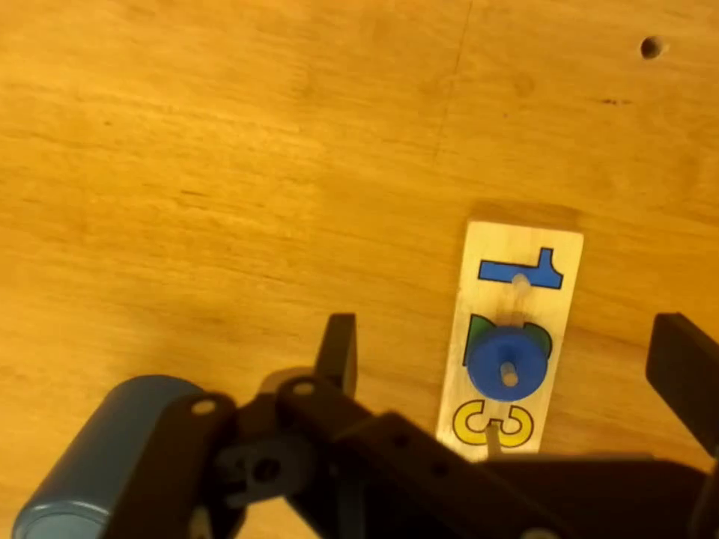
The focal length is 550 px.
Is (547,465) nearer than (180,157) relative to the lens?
Yes

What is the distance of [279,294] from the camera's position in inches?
11.01

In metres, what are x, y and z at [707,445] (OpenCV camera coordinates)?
(0.084, 0.042, 0.125)

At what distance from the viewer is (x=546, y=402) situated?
0.27m

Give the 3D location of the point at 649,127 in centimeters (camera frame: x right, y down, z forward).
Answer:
(12.8, -6.3, 23.3)

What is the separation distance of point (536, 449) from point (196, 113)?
0.24m

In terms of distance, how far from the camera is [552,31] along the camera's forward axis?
22.7 centimetres

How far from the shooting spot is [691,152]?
23.3 centimetres

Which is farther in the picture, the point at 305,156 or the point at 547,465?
the point at 305,156

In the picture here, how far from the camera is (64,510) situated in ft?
0.73

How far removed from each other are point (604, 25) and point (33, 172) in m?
0.27

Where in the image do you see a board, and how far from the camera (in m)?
(478, 299), 0.261 m

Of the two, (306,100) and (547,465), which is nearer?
(547,465)

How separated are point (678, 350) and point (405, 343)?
15.4cm

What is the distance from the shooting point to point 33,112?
10.56 inches

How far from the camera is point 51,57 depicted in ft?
0.85

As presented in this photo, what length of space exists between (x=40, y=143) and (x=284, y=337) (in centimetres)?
14.6

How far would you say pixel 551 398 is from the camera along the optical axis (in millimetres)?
277
